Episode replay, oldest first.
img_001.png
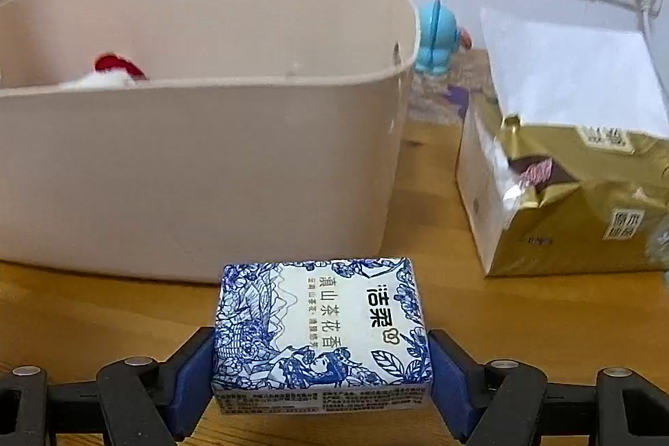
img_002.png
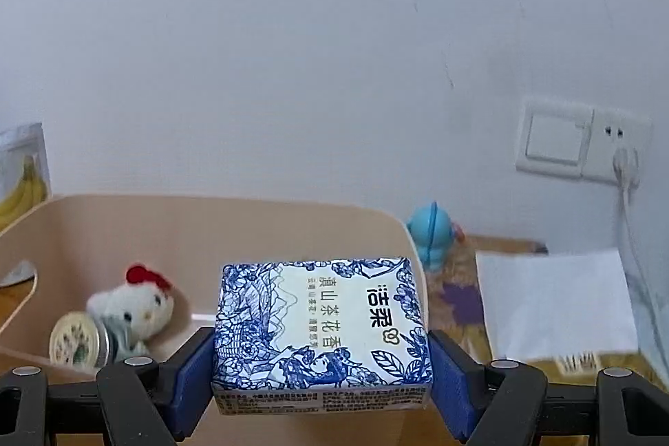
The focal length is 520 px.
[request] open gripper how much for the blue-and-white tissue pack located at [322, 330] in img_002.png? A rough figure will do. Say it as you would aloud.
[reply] Five centimetres.
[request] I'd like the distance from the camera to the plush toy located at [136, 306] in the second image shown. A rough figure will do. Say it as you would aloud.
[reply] Thirty-eight centimetres.
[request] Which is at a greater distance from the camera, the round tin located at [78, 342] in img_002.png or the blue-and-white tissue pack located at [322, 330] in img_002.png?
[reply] The round tin.
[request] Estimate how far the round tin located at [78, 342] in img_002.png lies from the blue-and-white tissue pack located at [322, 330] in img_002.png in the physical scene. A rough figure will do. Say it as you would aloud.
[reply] Twenty-seven centimetres.
